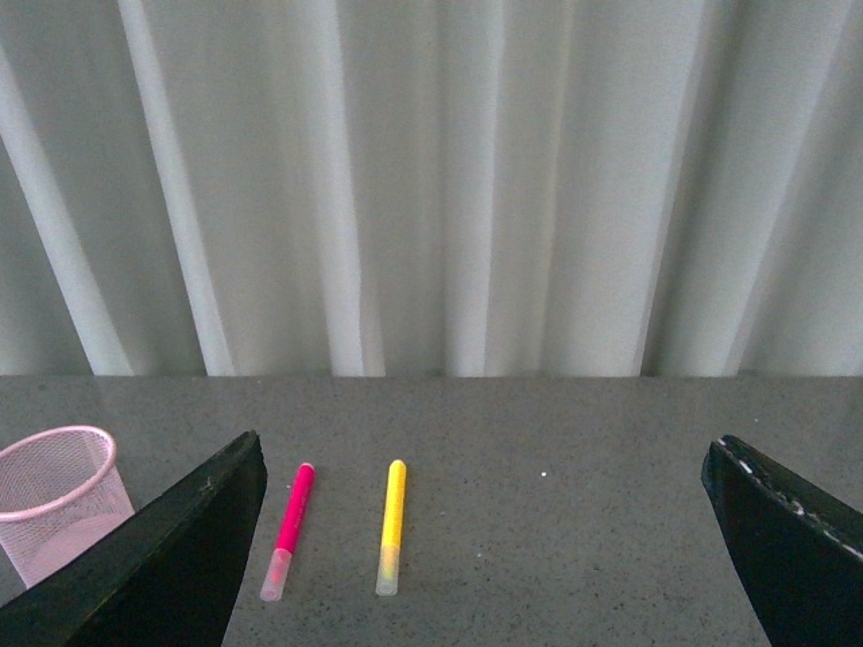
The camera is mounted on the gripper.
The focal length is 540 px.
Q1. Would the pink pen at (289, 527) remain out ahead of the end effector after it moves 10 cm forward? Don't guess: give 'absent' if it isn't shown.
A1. yes

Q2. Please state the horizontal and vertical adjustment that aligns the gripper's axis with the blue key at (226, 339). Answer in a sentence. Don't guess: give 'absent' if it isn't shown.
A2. absent

